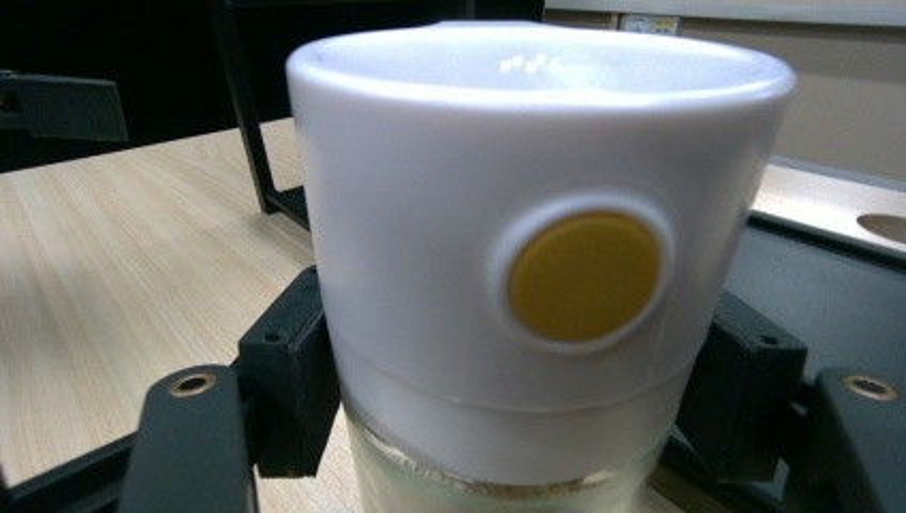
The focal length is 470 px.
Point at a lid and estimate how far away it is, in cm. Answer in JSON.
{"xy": [535, 246], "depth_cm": 4.5}
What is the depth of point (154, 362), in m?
0.227
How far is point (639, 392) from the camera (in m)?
0.060
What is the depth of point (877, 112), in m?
1.162
